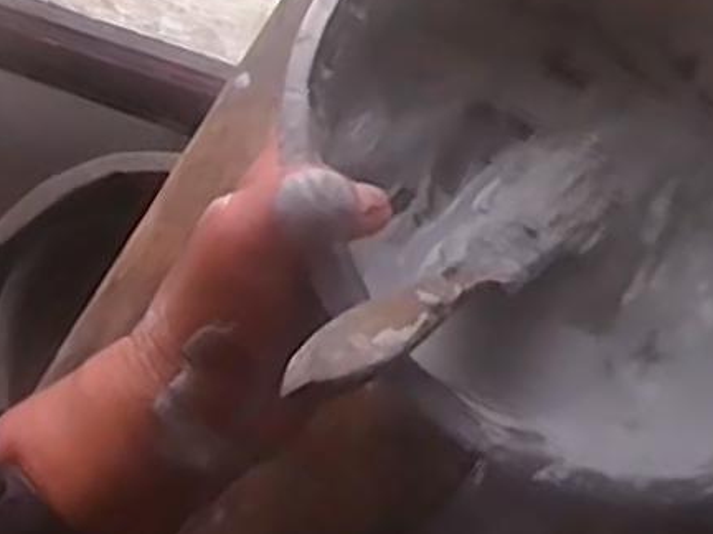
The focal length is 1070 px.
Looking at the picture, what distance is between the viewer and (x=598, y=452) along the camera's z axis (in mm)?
356

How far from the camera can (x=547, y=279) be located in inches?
15.66

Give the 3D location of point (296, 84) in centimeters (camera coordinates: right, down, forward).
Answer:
(-1.9, -5.9, 34.8)

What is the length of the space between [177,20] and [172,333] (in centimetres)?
40.9

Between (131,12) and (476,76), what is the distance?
1.132 feet

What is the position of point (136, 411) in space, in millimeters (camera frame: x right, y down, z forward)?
(-68, 45, 333)

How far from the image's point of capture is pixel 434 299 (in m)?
0.340

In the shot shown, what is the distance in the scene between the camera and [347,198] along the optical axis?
1.069 ft

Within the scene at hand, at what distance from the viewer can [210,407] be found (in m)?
0.337

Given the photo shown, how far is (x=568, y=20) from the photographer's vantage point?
0.431m

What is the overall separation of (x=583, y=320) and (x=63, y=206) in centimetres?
40.0

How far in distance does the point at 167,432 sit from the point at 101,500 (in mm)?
29

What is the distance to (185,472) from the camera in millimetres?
343

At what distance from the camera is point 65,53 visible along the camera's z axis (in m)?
0.729

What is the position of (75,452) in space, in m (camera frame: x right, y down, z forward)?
(-0.087, 0.058, 0.332)

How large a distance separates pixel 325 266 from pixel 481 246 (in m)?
0.059

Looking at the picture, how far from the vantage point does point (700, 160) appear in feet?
1.435

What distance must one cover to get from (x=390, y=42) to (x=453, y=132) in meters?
0.043
